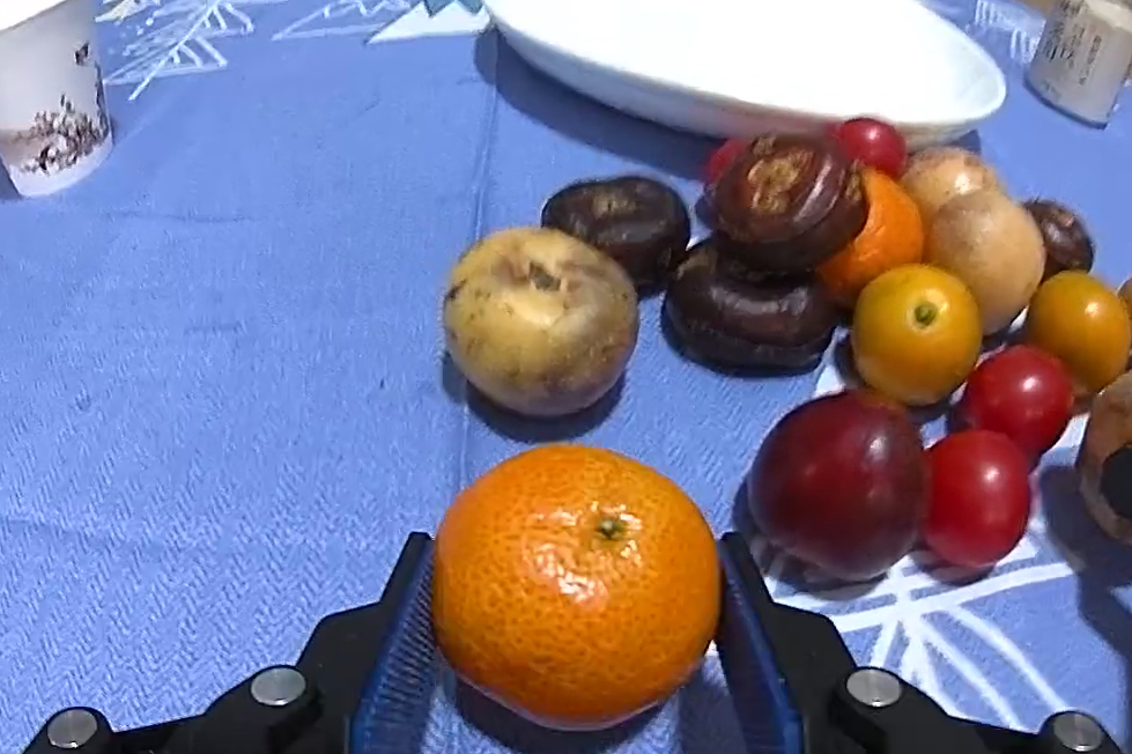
The displacement taking the round orange fruit located at (574,577) to the brownish-tan oval fruit located at (978,238), expressed in the camera's left/right, up/down and forward/back, is 11.6cm to the right, 6.7cm up and 8.3cm forward.
Left/right direction to push the brownish-tan oval fruit located at (978,238) to the paper cup: left.
In the camera's frame, moving the white plate located at (702,35) to where the round orange fruit located at (574,577) is takes 6.7cm to the left, 20.6cm down and 24.2cm back.
Pushing the white plate located at (702,35) to the paper cup moves it, in depth from the camera, closer
The vertical direction in the picture that takes the paper cup to the round orange fruit located at (574,577) is down.
